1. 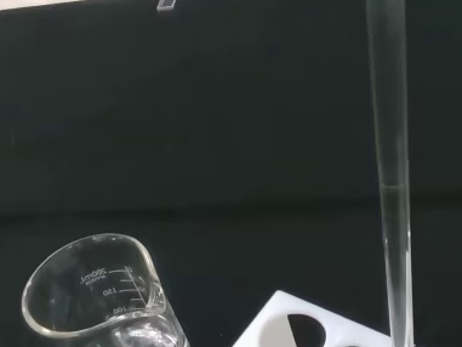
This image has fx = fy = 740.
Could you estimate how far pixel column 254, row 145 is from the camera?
59.1 cm.
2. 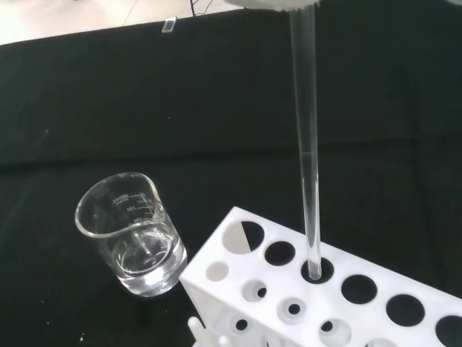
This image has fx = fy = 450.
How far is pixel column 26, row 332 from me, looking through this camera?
41.9 cm.
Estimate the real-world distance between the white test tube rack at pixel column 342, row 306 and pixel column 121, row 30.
67.6 cm.
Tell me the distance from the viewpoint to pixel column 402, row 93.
53.3 cm.
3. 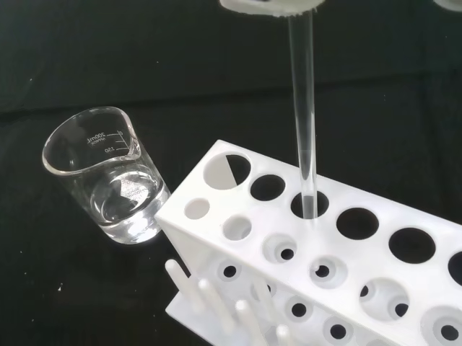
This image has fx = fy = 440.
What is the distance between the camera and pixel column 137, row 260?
36.3 cm.
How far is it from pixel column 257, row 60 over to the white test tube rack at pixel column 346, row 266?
32.7 cm.
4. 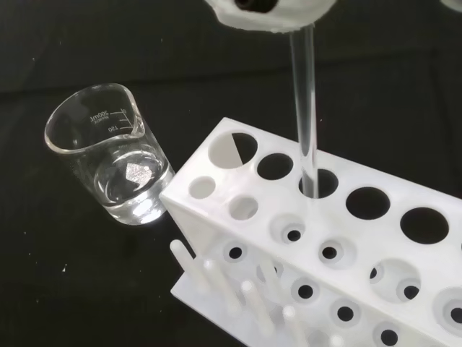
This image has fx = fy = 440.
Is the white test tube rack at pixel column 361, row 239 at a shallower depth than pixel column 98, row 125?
Yes.
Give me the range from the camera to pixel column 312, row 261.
21.9 cm.
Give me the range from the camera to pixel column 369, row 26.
45.4 cm.
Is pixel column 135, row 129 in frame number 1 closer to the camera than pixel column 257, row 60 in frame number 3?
No.
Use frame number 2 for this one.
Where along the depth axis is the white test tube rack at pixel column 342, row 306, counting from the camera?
27.8 cm.
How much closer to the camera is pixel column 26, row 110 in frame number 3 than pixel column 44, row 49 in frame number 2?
27.6 cm.
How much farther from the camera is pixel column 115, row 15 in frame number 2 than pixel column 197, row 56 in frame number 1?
190.5 cm.
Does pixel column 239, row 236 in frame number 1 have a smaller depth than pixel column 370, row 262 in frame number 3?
No.
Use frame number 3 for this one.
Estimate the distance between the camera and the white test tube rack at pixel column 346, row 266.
22.6 cm.
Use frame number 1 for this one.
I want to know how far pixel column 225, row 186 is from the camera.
56.2 cm.
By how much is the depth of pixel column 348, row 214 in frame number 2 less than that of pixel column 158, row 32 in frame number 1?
33.2 cm.
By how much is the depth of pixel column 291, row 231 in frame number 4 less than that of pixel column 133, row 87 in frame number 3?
19.6 cm.
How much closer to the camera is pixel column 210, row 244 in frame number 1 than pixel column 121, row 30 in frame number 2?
28.7 cm.
